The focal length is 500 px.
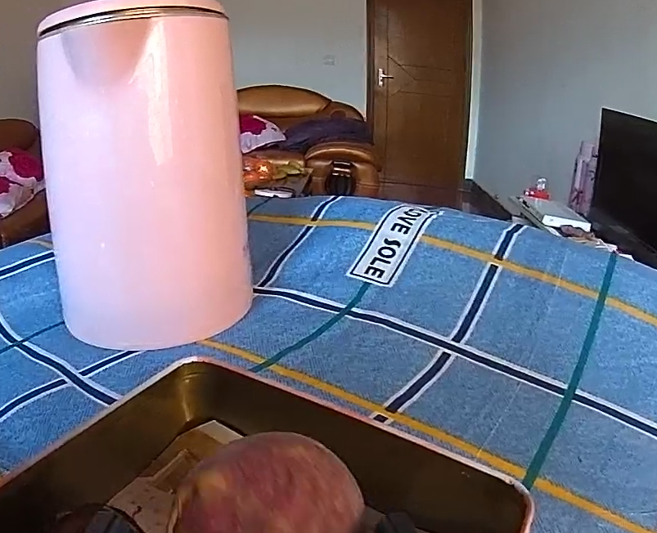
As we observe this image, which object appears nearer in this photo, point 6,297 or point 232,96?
point 232,96

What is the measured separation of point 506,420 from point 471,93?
4337mm

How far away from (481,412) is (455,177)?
4.346m

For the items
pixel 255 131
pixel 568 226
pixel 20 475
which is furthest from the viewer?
pixel 255 131

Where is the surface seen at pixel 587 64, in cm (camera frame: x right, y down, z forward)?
(133.2, -110.1, 219.1)

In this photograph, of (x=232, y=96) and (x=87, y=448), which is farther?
(x=232, y=96)

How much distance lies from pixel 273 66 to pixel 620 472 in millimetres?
4140

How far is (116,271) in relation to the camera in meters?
0.279

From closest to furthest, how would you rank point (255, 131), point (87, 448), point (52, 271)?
point (87, 448), point (52, 271), point (255, 131)

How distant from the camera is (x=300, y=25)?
12.526 ft

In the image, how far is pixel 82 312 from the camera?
0.294m

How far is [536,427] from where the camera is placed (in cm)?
24.0

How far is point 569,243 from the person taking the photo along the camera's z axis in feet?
1.125

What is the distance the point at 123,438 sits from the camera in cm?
17.5

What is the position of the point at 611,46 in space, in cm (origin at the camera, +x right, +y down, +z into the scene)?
(133.7, -111.2, 193.5)

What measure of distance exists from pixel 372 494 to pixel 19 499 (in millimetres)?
132

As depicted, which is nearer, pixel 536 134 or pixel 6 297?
pixel 6 297

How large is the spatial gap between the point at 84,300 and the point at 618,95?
2377 millimetres

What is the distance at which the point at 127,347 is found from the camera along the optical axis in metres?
0.290

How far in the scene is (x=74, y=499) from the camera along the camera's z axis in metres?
0.154

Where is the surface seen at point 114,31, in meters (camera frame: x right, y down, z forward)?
(-0.103, -0.131, 0.228)

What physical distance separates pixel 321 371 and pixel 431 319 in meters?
0.087

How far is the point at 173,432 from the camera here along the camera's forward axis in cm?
20.3
